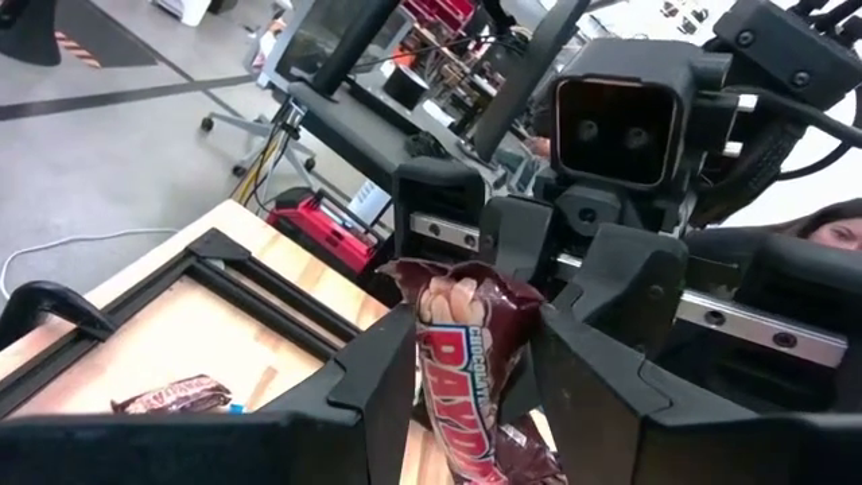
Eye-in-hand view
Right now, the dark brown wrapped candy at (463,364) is 1.3 centimetres from the gripper tips.
